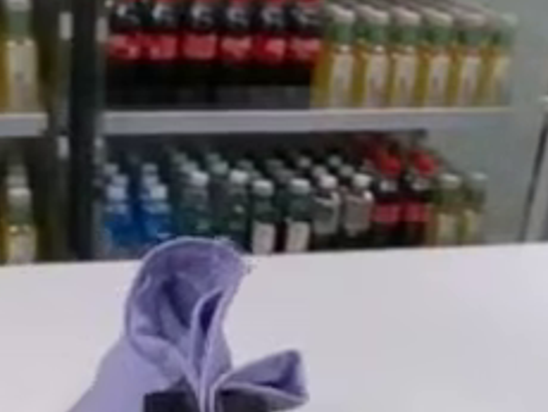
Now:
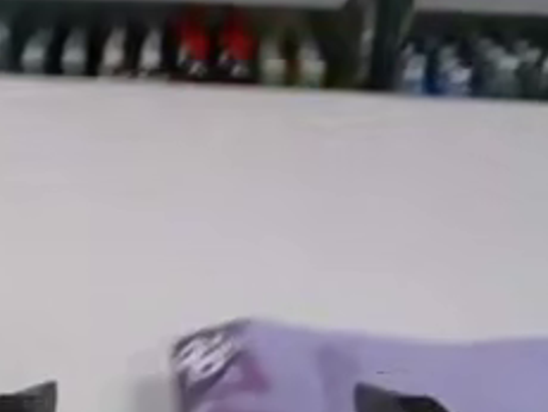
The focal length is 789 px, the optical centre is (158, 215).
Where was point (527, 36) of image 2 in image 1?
[217, 150]
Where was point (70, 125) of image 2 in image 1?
out of view
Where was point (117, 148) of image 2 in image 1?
out of view
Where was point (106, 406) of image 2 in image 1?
out of view
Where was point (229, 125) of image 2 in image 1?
out of view
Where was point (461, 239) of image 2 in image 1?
out of view
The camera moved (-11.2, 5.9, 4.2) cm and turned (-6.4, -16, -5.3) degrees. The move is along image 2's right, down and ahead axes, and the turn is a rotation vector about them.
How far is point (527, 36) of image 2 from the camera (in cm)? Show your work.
Same point in image 1: (217, 150)
Lens distortion: small
With the camera's turn undone = (217, 150) rotated by (6.4, 16, 5.3) degrees = (463, 69)
Disparity in x = 463 - 527 = -64 px
Pixels from centre = 463 - 158 = 305 px
Depth = (focal length * move right - pixels from centre * move ahead) / disparity = (789 * (-11.2) - 305 * 4.2) / (-64) = (-8836.8 - 1281) / (-64) = -10117.8 / (-64) = 158.1 cm
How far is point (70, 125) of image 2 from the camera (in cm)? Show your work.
Same point in image 1: out of view, so can't triangulate
Depth: about 54.9 cm
